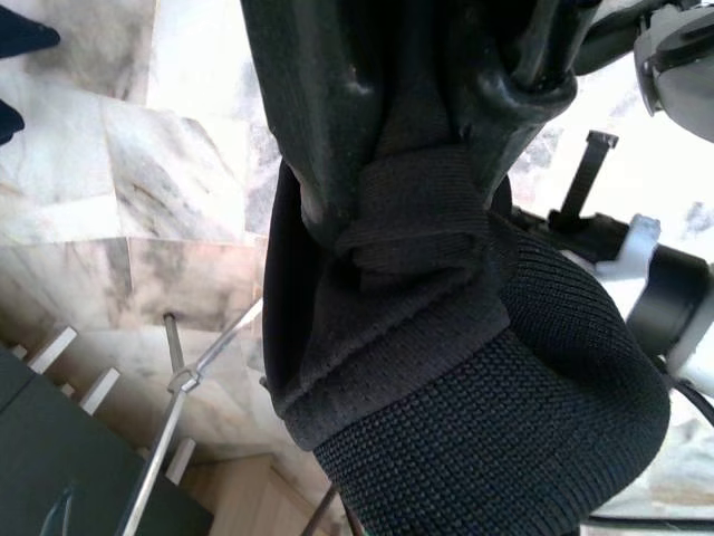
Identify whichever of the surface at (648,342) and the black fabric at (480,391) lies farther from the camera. That's the surface at (648,342).
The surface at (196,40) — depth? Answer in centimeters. Roughly 81.2 cm from the viewpoint.
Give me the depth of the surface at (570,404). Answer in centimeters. Estimated at 6.8 cm.
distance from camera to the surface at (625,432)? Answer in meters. Roughly 0.070 m.
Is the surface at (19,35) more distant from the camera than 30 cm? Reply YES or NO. YES.
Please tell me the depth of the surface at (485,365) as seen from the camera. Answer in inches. That's 2.9 in.
